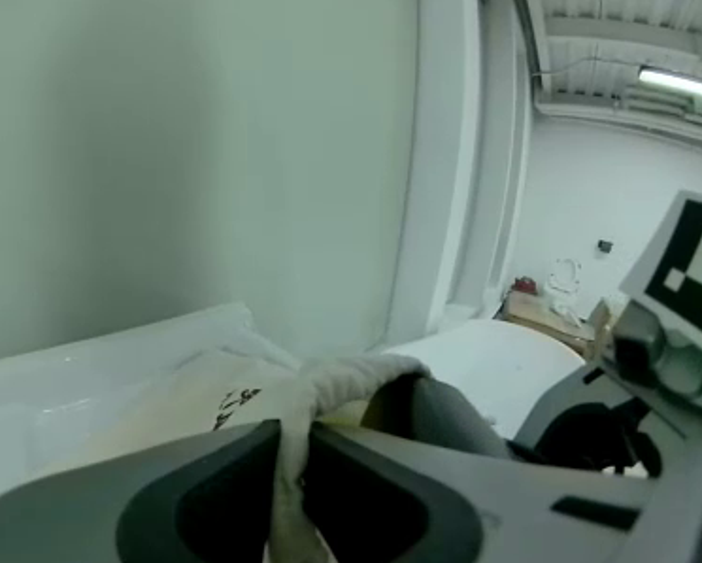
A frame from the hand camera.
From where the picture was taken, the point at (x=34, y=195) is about 21.7 centimeters away.
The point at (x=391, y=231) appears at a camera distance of 104.4 centimeters.
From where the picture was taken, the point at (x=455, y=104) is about 93.4 centimeters away.
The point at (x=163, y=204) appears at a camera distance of 37.1 centimeters.
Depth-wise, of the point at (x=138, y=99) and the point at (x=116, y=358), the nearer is the point at (x=116, y=358).
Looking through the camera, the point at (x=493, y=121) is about 170.7 centimeters away.
